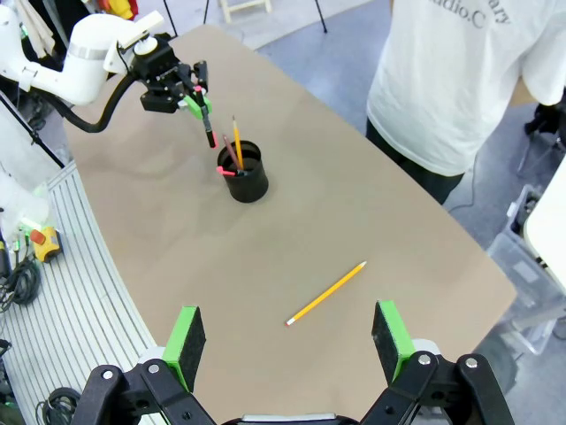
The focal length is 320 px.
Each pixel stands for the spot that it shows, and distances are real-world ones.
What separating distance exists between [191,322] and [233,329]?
442 mm

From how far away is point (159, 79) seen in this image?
0.469m

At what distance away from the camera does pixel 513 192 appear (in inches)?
61.28

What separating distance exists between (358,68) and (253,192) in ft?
6.217

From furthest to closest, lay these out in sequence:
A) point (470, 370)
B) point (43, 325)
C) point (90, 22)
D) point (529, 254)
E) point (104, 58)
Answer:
point (529, 254)
point (43, 325)
point (104, 58)
point (90, 22)
point (470, 370)

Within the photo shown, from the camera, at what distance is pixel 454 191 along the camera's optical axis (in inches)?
63.08

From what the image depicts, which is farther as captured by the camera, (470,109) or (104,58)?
(470,109)

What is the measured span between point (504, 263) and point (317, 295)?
132.8cm

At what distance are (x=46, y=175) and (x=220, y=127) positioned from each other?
983mm

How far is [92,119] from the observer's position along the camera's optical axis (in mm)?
813

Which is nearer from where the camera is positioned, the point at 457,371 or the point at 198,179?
the point at 457,371

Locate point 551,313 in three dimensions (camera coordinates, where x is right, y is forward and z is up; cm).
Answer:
(127.1, 109.1, -44.1)

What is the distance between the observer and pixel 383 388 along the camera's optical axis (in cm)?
47.1

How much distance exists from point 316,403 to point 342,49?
2389mm

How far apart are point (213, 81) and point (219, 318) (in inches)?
24.41

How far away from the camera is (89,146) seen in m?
0.766

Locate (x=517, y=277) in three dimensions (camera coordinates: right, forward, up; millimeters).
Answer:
(1205, 1324, -291)

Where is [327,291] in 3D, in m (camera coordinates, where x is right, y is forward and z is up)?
(0.076, 0.546, -0.123)

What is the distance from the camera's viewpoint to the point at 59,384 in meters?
0.631

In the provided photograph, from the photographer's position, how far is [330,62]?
2.128 metres

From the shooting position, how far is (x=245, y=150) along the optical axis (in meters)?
0.591

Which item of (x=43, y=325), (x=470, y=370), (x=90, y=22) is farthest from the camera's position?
(x=43, y=325)

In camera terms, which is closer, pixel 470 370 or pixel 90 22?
pixel 470 370
